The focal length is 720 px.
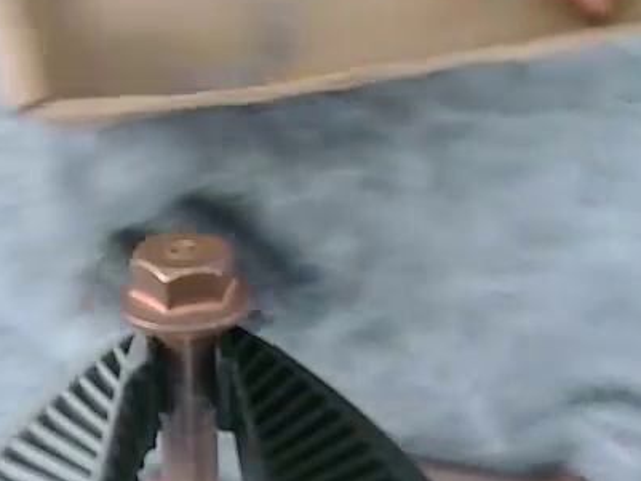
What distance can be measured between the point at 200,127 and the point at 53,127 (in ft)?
0.121

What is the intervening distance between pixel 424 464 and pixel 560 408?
0.125 feet

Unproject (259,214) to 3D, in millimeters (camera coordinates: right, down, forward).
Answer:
(-16, -7, 185)

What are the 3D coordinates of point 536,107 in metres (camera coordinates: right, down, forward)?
(0.054, -0.033, 0.191)

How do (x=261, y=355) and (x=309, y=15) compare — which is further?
(x=309, y=15)

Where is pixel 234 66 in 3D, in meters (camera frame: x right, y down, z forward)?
(-0.022, -0.044, 0.182)

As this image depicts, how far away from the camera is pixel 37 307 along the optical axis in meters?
0.177

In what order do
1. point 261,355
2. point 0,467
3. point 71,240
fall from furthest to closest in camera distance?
point 71,240, point 261,355, point 0,467

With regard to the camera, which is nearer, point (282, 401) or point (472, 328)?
point (282, 401)

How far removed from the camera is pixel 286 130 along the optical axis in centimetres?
18.5

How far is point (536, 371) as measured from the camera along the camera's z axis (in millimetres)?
192

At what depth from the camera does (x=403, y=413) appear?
7.45 inches

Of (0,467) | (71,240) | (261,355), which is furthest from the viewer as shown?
(71,240)

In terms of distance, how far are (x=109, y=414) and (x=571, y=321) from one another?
0.131m

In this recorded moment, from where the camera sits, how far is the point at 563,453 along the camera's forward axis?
0.194m

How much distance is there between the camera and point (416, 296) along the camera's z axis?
0.622 ft

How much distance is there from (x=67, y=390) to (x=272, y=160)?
95mm

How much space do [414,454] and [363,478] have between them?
0.333 feet

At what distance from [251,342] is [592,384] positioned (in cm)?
11.1

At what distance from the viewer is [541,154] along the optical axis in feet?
0.627

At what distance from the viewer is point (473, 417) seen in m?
0.190

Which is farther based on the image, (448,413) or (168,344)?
(448,413)

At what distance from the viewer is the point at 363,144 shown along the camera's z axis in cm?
18.7
